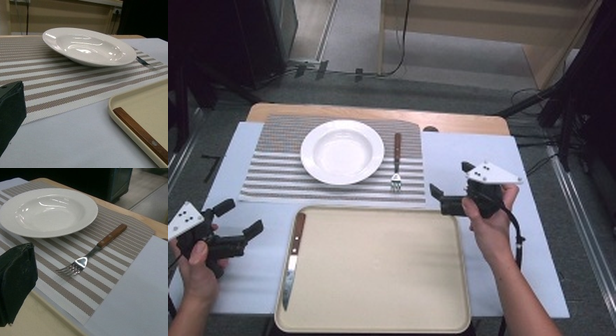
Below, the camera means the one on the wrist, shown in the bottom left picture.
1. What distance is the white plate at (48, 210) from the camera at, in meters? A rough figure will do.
Roughly 0.39m.
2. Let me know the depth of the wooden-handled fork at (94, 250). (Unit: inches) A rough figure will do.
Roughly 12in.
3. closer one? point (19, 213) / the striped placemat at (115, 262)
The striped placemat at (115, 262).
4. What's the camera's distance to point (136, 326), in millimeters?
Roughly 201mm.
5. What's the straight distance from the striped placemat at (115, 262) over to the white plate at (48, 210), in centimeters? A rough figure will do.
Roughly 23cm.
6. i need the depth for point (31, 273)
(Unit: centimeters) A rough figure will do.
Roughly 9cm.
